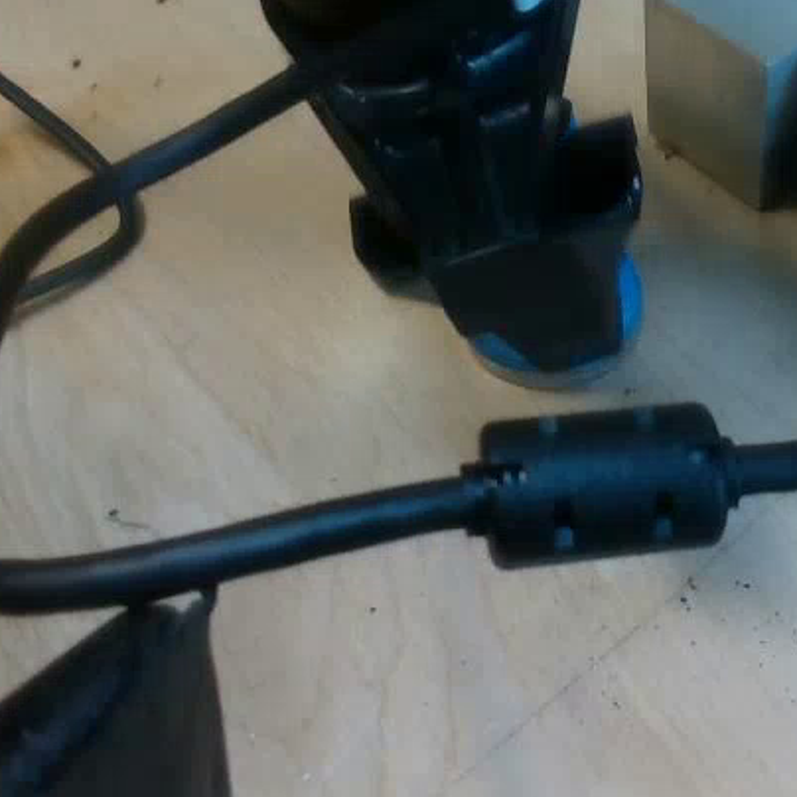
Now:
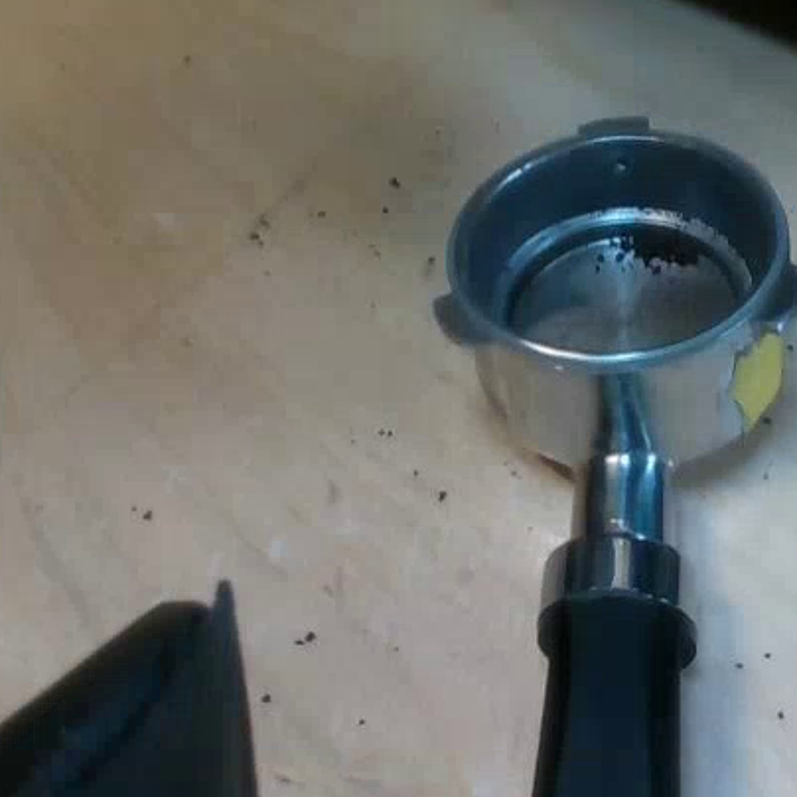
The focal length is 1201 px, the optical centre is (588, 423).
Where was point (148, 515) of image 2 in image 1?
out of view
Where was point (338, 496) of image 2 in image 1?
out of view
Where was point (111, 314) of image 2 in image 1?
[548, 656]
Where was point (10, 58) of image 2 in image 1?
[471, 356]
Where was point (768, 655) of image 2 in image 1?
out of view
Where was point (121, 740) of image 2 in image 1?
on the gripper
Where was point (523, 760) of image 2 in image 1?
out of view
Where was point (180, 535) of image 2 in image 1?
out of view
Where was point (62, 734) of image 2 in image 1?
on the gripper
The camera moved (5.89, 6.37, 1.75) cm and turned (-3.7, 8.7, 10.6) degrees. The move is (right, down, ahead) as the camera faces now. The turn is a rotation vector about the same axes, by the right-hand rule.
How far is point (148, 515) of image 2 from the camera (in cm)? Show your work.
Same point in image 1: out of view, so can't triangulate
Depth by eye ≈ 23.0 cm
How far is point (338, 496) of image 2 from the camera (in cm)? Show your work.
Same point in image 1: out of view, so can't triangulate
Depth by eye ≈ 23.0 cm
